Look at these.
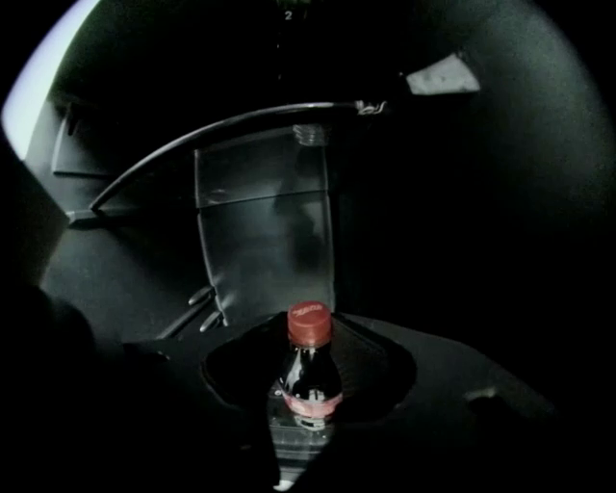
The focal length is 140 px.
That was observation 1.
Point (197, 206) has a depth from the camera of 254 millimetres.
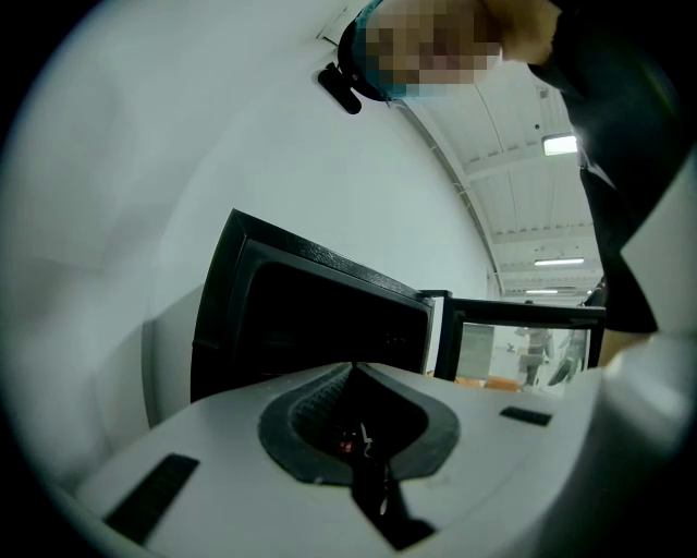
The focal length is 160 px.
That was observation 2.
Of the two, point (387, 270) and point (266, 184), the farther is point (387, 270).
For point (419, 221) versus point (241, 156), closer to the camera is point (241, 156).
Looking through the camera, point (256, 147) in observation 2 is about 403 millimetres away.
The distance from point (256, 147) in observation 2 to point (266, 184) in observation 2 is 145 millimetres.
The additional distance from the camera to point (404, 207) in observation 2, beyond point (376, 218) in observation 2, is 212 millimetres.
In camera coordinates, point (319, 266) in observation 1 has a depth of 280 millimetres.
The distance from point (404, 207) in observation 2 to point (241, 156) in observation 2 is 941 millimetres.
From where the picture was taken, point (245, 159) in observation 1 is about 242 millimetres away.
